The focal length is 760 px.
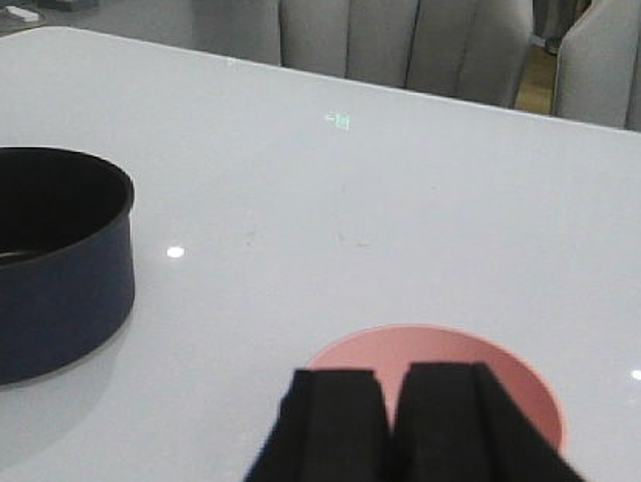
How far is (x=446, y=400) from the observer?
10.5cm

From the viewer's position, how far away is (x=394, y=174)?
0.749m

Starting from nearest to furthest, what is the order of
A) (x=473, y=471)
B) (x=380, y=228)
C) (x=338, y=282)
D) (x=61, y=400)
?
1. (x=473, y=471)
2. (x=61, y=400)
3. (x=338, y=282)
4. (x=380, y=228)

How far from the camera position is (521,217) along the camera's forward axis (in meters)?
0.673

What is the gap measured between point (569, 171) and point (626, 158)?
81 millimetres

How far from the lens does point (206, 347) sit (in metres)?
0.504

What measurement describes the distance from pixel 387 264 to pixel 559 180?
247 millimetres

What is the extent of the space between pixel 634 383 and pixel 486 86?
92.0cm

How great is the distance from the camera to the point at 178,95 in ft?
3.037

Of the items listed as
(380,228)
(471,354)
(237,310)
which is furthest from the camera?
(380,228)

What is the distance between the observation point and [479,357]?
419 millimetres

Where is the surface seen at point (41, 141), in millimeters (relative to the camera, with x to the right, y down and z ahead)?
(-282, -101, 796)

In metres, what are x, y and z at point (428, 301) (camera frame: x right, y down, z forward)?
(0.079, 0.044, 0.556)

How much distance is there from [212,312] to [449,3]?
1.018m

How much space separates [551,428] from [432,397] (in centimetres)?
27.8

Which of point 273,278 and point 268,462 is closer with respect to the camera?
point 268,462

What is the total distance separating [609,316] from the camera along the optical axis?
0.544 m

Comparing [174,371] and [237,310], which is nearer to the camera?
[174,371]

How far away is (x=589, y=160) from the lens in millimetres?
792

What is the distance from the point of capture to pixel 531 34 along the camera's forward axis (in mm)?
1258

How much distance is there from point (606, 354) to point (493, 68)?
0.889 metres

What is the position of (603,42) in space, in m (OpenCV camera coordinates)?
(0.458, -0.321, 1.204)

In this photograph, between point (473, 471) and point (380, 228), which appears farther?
point (380, 228)
